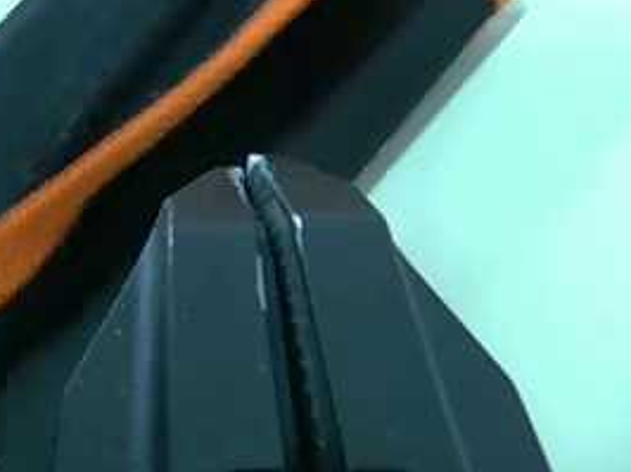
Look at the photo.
### Give me the range from the camera to the spot at pixel (212, 36).
A) 1 inch
B) 3 inches
C) 7 inches
C) 7 inches

### Report the depth difference of the spot at pixel (247, 36) with respect to the spot at pixel (264, 390). A rough figure will do.
4 inches

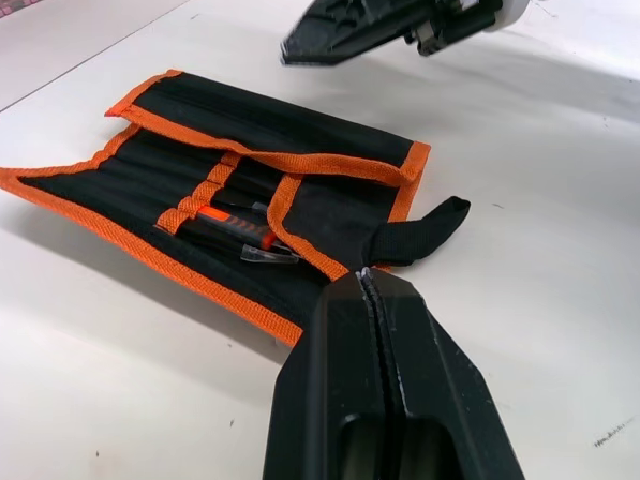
### Give me the range from the camera to the spot at pixel (40, 312).
A) 7 inches
B) 3 inches
C) 2 inches
D) 1 inch
A) 7 inches

